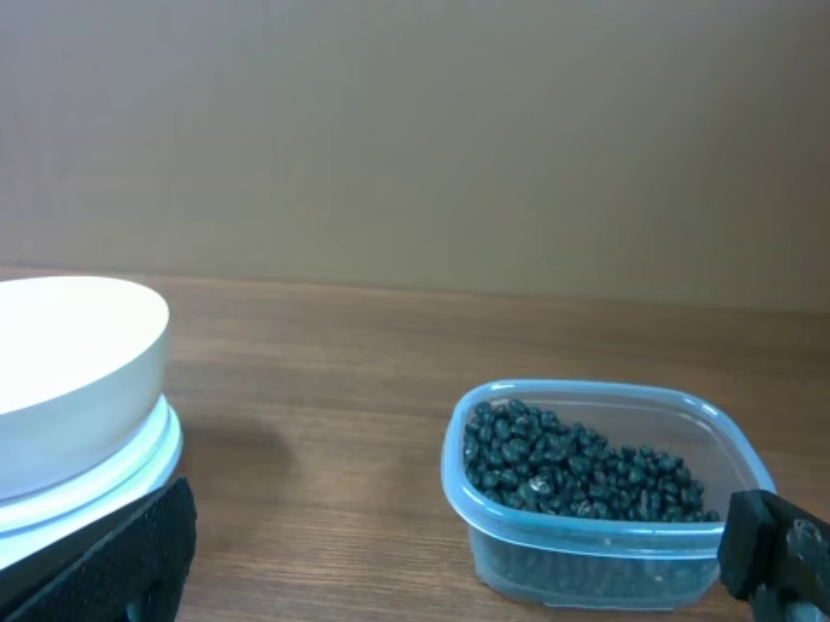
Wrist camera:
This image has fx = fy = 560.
Robot, how far are your fingertips from the white bowl located at (42, 346) (m)?
=> 0.392 metres
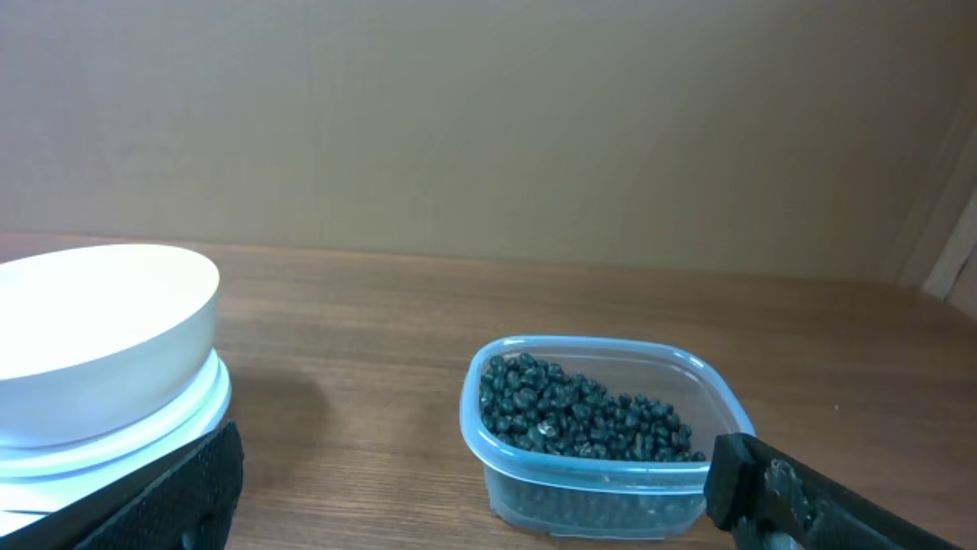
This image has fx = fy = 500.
Robot, how far are your fingertips from the white bowl located at (107, 306) (m)?
=> 0.393 metres
